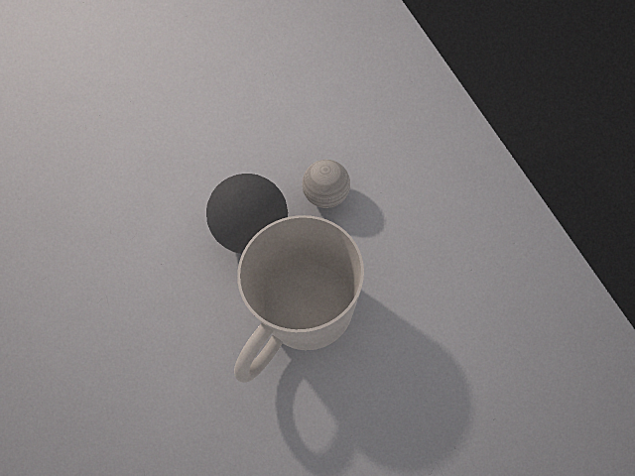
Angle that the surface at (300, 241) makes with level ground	85°
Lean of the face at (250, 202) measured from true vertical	68°
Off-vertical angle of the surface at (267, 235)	5°
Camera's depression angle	62°
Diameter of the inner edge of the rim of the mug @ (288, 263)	8 cm
